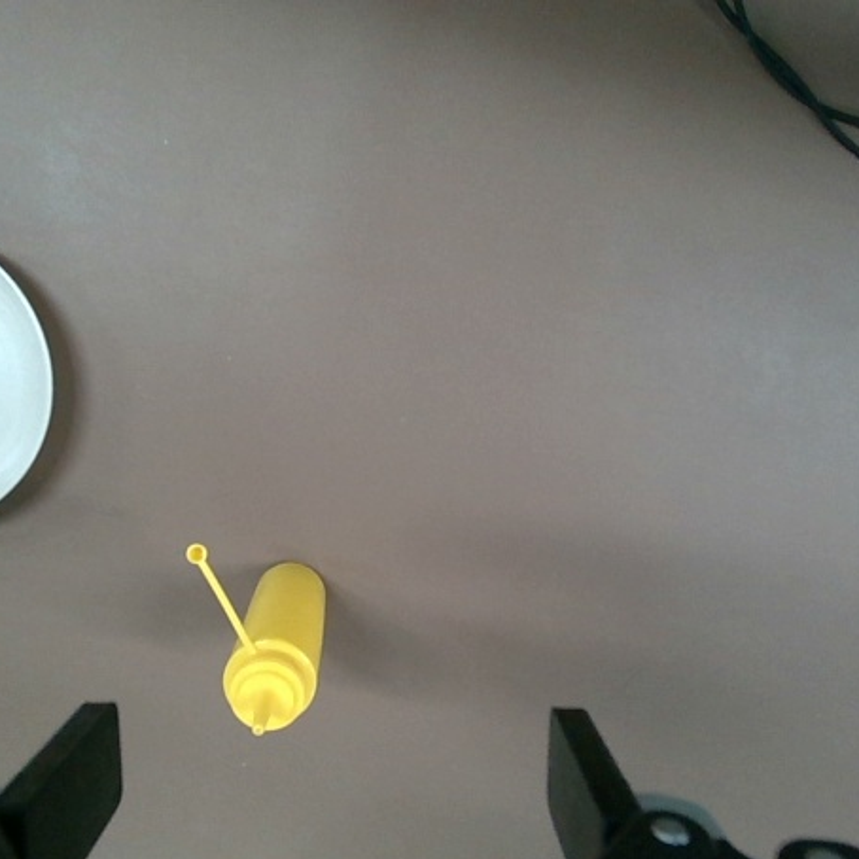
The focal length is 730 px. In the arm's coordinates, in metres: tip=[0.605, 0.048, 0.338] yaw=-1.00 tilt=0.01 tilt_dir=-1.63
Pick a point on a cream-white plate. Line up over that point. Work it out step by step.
Cream-white plate: pixel (35, 379)
Spot straight below the gripper: (364, 485)
Error right in the image ≈ -0.213 m
Error up in the image ≈ 0.075 m
Image right, in the arm's axes = (cos(yaw), sin(yaw)) = (cos(-1.00), sin(-1.00)) = (0.540, -0.841)
Image up, in the arm's axes = (-sin(yaw), cos(yaw)) = (0.841, 0.540)
Move = error right × image right + error up × image up = -0.213 × (0.540, -0.841) + 0.075 × (0.841, 0.540) = (-0.052, 0.220) m
Goal = tip + move = (0.605, 0.048) + (-0.052, 0.220) = (0.553, 0.268) m
Distance to move = √((-0.052)² + 0.220²) = 0.226 m
Lined up before moving (within 0.02 m)? 0.226 ≥ 0.02, so no
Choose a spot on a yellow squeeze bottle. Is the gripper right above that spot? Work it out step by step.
Yellow squeeze bottle: pixel (282, 634)
Spot straight below the gripper: (364, 485)
Error right in the image ≈ -0.042 m
Error up in the image ≈ -0.060 m
Image right, in the arm's axes = (cos(yaw), sin(yaw)) = (cos(-1.00), sin(-1.00)) = (0.540, -0.841)
Image up, in the arm's axes = (-sin(yaw), cos(yaw)) = (0.841, 0.540)
Move = error right × image right + error up × image up = -0.042 × (0.540, -0.841) + (-0.060) × (0.841, 0.540) = (-0.073, 0.003) m
Goal = tip + move = (0.605, 0.048) + (-0.073, 0.003) = (0.532, 0.051) m
Distance to move = √((-0.073)² + 0.003²) = 0.073 m
Lined up (within 0.02 m)? 0.073 ≥ 0.02, so no
